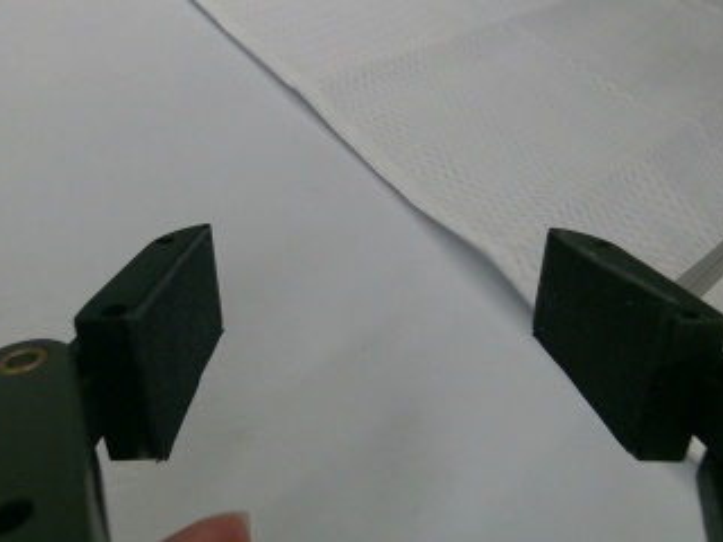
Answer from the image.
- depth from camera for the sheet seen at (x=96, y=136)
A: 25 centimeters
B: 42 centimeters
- A
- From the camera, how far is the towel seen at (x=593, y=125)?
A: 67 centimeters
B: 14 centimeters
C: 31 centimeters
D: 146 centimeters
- C
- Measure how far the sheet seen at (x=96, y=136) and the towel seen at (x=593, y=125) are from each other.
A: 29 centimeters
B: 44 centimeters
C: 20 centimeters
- A
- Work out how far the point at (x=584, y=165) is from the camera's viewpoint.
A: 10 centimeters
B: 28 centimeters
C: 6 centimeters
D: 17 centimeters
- B
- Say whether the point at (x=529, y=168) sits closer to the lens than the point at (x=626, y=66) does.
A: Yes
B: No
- A
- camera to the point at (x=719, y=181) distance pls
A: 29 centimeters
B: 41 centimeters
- A
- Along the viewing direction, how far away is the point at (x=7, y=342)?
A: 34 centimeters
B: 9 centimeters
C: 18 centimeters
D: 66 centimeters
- C
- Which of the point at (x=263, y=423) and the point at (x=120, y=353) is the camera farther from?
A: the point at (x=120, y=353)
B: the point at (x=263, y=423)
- B
